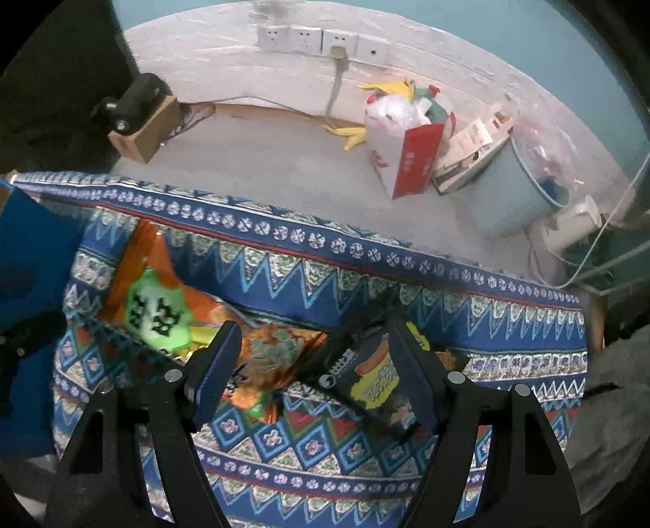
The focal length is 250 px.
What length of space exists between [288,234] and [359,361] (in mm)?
104

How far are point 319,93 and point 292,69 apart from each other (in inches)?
4.36

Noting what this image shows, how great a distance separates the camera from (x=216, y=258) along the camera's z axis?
189mm

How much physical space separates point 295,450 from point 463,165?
2.263 ft

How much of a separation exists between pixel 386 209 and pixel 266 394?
594mm

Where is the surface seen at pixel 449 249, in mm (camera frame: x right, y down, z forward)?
(371, -36, 620)

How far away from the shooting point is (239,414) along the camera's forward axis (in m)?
0.17

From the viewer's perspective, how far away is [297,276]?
0.19 metres

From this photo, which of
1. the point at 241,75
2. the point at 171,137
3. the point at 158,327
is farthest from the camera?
the point at 171,137

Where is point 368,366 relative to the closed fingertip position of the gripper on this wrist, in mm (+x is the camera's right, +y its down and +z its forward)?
(34, 31, 23)

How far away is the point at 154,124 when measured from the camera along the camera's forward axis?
0.61 metres

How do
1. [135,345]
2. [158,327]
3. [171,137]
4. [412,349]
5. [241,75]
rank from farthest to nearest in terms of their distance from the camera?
[171,137] → [241,75] → [135,345] → [158,327] → [412,349]

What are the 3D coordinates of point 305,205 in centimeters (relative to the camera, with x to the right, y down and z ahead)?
(-2.4, -14.8, 64.0)

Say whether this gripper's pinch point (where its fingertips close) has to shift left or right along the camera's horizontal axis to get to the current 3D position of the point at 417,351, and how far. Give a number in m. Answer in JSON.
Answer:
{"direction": "right", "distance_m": 0.038}

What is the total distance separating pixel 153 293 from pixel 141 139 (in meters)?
0.77

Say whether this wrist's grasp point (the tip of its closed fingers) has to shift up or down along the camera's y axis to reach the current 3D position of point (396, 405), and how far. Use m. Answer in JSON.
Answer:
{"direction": "down", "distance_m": 0.065}

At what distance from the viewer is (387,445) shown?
0.545ft

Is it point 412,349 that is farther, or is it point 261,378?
point 261,378

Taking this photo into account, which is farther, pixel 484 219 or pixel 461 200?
pixel 461 200

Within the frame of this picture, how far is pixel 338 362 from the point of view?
15.1cm

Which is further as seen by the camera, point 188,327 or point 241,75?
point 241,75

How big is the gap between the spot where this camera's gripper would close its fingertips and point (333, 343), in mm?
35

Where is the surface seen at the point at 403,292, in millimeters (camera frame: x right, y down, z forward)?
(68, 23, 184)

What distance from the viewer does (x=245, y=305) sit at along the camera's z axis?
0.19m

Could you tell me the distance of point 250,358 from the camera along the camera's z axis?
13.7cm

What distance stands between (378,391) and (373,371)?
1.7 centimetres

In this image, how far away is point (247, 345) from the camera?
0.14 metres
